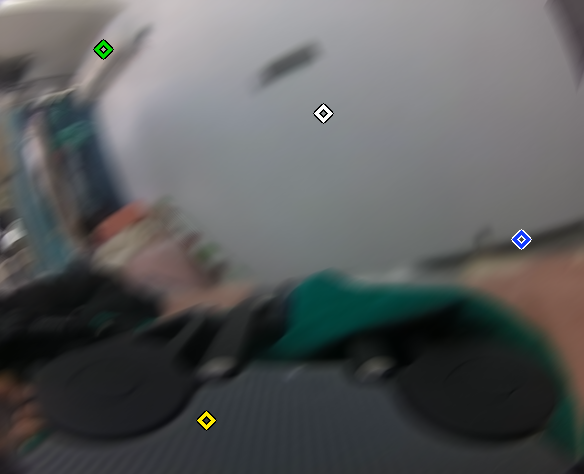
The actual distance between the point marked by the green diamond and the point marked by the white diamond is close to 152 centimetres.
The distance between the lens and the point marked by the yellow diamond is 4 centimetres.
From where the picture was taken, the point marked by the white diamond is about 114 centimetres away.
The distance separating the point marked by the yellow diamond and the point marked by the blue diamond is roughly 148 centimetres.
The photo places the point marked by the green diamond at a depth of 115 centimetres.
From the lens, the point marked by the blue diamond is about 99 centimetres away.
